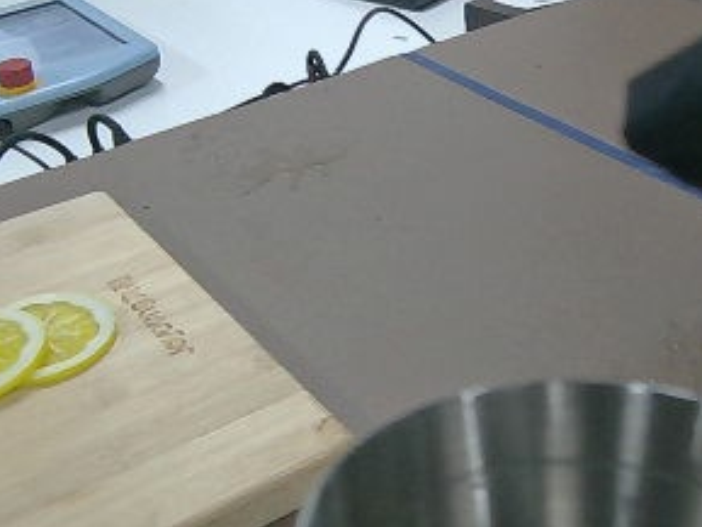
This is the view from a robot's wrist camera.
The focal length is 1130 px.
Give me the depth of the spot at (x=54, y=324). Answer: 45.9 centimeters.
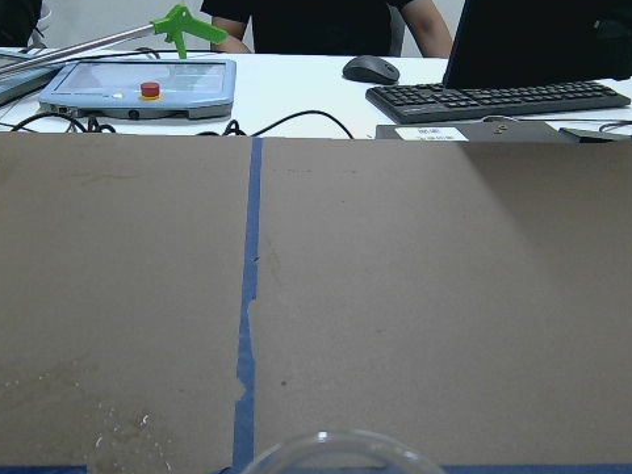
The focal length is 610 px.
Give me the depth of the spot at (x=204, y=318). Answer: 37.6 centimeters.
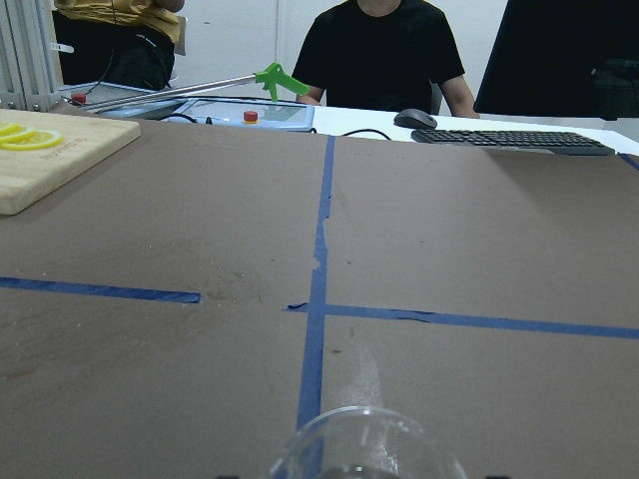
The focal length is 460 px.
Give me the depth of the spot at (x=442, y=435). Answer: 20.6 centimeters.
